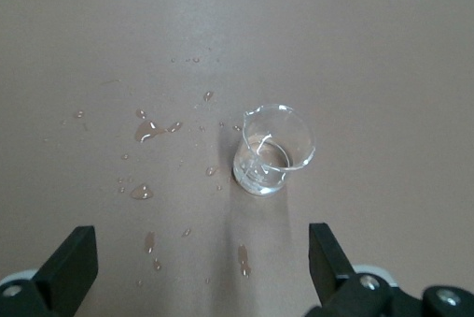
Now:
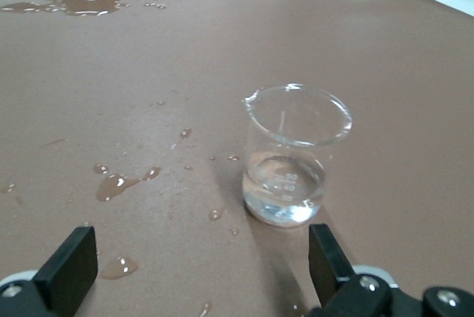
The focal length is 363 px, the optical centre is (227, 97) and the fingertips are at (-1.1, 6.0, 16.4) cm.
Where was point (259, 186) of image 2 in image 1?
[244, 165]
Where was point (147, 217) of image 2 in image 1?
[165, 161]
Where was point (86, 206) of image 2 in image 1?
[127, 142]
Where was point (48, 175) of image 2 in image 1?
[105, 110]
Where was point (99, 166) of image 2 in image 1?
[140, 111]
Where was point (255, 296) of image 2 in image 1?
[218, 239]
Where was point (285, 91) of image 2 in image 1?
[277, 111]
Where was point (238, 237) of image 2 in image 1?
[220, 191]
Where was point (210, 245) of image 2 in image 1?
[200, 193]
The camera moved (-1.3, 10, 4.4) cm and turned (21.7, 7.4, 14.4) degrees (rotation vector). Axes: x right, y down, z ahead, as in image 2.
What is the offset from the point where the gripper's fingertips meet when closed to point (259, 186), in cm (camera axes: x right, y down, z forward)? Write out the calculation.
In image 1: (244, 165)
Lens distortion: small
With the camera's turn undone = (244, 165) rotated by (-21.7, -7.4, -14.4) degrees = (234, 323)
Shift in y = 323 - 186 = 137 px
Pixels from centre = 323 - 97 = 226 px
Depth = (focal length * move down - pixels from centre * move ahead) / shift = (363 * 10 - 226 * 4.4) / 137 = (3630 - 994.4) / 137 = 2635.6 / 137 = 19.2 cm
Right of the camera = (x - centre x) * depth / focal length = (259 - 227) * 19.2 / 363 = 1.7 cm
Down from the camera = (y - centre y) * depth / focal length = (186 - 97) * 19.2 / 363 = 4.7 cm
Offset = (right, down, depth) - fingertips = (1.7, 4.7, 19.2) - (-1.1, 6.0, 16.4) = (2.8, -1.3, 2.8) cm
Between the fingers? no
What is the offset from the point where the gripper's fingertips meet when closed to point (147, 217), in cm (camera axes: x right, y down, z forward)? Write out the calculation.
In image 1: (165, 161)
Lens distortion: small
With the camera's turn undone = (165, 161) rotated by (-21.7, -7.4, -14.4) degrees = (142, 349)
Shift in y = 349 - 217 = 132 px
Pixels from centre = 349 - 97 = 252 px
Depth = (focal length * move down - pixels from centre * move ahead) / shift = (363 * 10 - 252 * 4.4) / 132 = (3630 - 1108.8) / 132 = 2521.2 / 132 = 19.1 cm
Right of the camera = (x - centre x) * depth / focal length = (147 - 227) * 19.1 / 363 = -4.2 cm
Down from the camera = (y - centre y) * depth / focal length = (217 - 97) * 19.1 / 363 = 6.3 cm
Offset = (right, down, depth) - fingertips = (-4.2, 6.3, 19.1) - (-1.1, 6.0, 16.4) = (-3.1, 0.3, 2.7) cm
Between the fingers? no
